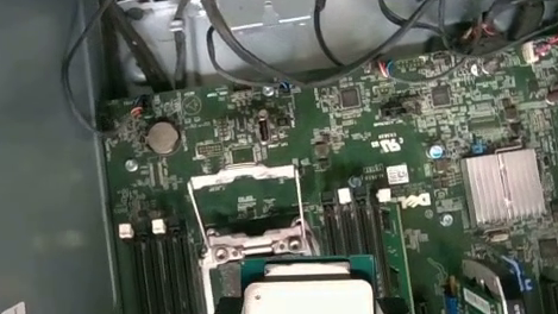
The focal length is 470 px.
I need the finned alu heatsink at the cpu cover at column 246, row 187. Do I move it left or right in the picture? Answer: left
Is the width of the finned alu heatsink greater than 4 inches? Reply YES or NO. Answer: NO
